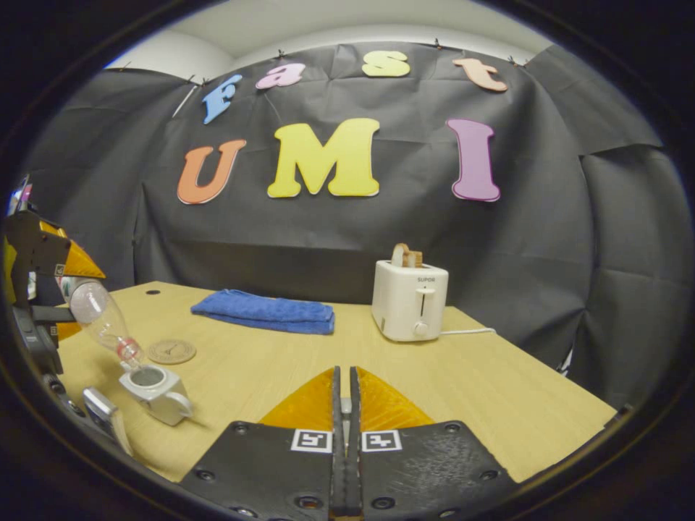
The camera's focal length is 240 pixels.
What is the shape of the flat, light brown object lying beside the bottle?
The flat object is round, like a disc.
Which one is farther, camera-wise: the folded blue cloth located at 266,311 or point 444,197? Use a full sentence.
Comparing point 444,197 and the folded blue cloth located at 266,311, the more distant object is point 444,197.
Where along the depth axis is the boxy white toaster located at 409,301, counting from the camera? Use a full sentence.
The camera sees the boxy white toaster located at 409,301 at a depth of 41.8 centimeters.
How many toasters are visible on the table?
There is one toaster on the table.
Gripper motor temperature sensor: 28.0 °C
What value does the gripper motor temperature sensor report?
28.0 °C
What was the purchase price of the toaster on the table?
The price of the toaster cannot be determined from the photo.
